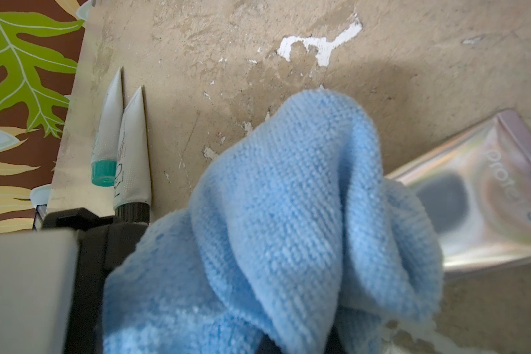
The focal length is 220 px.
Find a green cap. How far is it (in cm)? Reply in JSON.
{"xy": [103, 168], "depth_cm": 25.4}
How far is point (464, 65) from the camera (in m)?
0.10
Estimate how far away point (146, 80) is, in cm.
27.9
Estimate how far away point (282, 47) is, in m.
0.17
